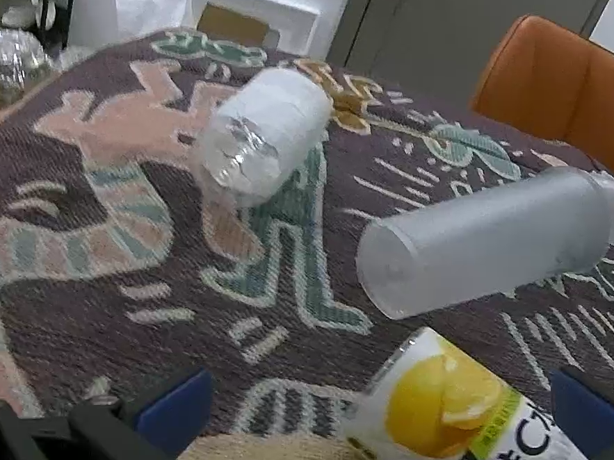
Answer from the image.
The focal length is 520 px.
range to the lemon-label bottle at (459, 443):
7 in.
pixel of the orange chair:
(578, 96)
